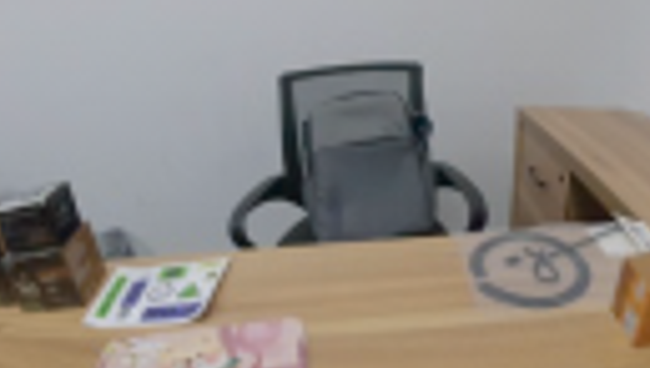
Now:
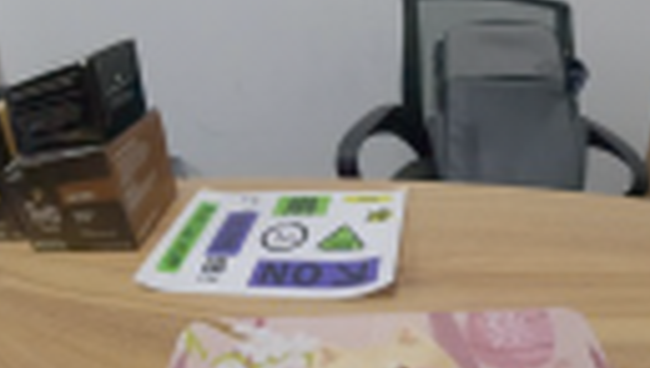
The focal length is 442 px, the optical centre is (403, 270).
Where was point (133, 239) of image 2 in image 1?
[80, 300]
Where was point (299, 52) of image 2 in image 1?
[212, 131]
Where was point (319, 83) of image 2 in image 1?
[231, 155]
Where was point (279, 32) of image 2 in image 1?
[194, 114]
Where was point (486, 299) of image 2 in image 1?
[254, 317]
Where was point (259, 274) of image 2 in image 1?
[145, 314]
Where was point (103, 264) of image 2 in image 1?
[65, 316]
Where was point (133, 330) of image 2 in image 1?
[83, 348]
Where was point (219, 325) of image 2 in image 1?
[124, 341]
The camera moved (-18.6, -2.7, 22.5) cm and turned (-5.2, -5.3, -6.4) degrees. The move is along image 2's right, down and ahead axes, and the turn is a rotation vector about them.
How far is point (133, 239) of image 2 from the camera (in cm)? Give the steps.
Same point in image 1: (80, 300)
Lens distortion: too large to triangulate
Depth by eye ~ 32.2 cm
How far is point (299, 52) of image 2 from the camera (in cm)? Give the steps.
Same point in image 1: (212, 131)
Lens distortion: too large to triangulate
Depth by eye ~ 135.6 cm
